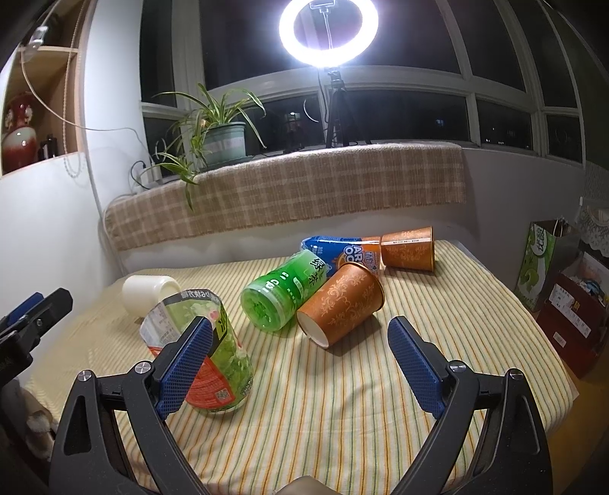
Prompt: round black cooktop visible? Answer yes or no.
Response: No.

Prompt: camera distance: the surface at (255, 321) less than the striped cloth table @ (342, 399)? Answer yes or no.
Response: No.

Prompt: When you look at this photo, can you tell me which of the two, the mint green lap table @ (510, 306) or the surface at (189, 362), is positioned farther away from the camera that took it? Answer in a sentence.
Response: I can't spot any mint green lap table.

Prompt: Point to the potted plant, then give the depth in mm.
Response: (221, 139), 521 mm

